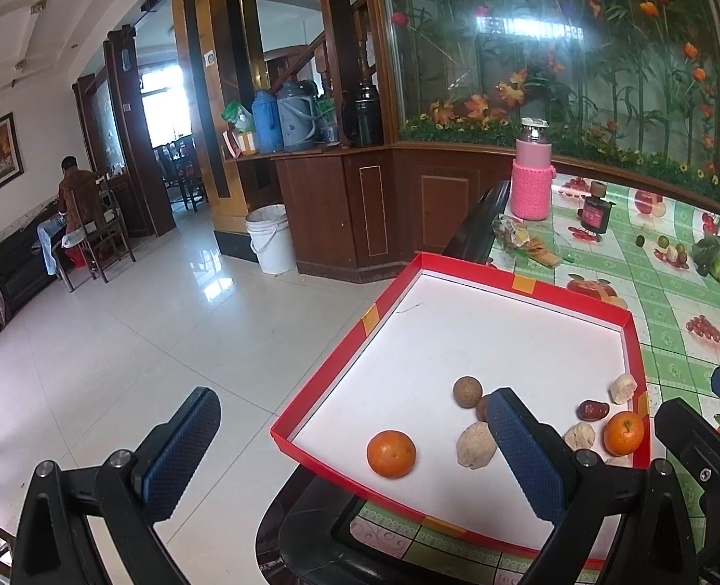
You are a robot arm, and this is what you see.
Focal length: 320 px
Q1. Which one is more in the foreground, point (x=579, y=522) or point (x=586, y=330)?
A1. point (x=579, y=522)

Q2. Of point (x=254, y=464) and point (x=297, y=450), which has the smaller depth?
A2. point (x=297, y=450)

Q3. Tell me the distance from the viewpoint to point (x=496, y=305).
A3. 0.319 m

Q4. Point (x=110, y=440) is how far from the camera?
A4. 0.955 m

Q5. Find the real distance, not the image one, between point (x=586, y=330) and point (x=468, y=398).
A5. 0.176 m

Q6. Would you say point (x=468, y=398) sits under 0.5 m away from the camera?
A6. yes

Q7. What's the spatial distance between point (x=110, y=440) and point (x=579, y=522)?
A7. 1.555 m

